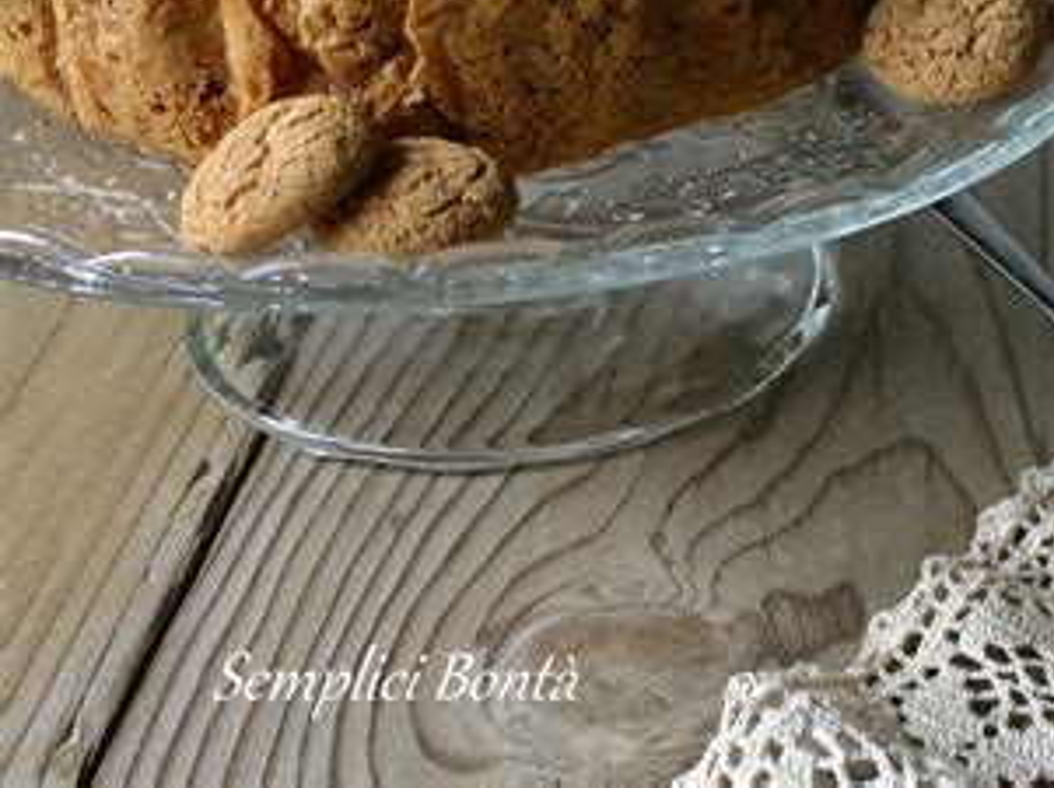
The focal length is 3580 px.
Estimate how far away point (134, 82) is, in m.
0.798
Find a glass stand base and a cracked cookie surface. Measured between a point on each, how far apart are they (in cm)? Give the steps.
Glass stand base: at (516, 365), depth ~ 86.5 cm
Cracked cookie surface: at (274, 173), depth ~ 75.0 cm
Difference in the image plane ~ 6.1 cm
Depth difference = 86.5 - 75.0 = 11.5 cm
Total distance = sqrt(difference in the image plane**2 + depth difference**2) = sqrt(6.1**2 + 11.5**2) = 13.0 cm
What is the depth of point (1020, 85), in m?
0.824
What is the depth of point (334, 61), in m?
0.786
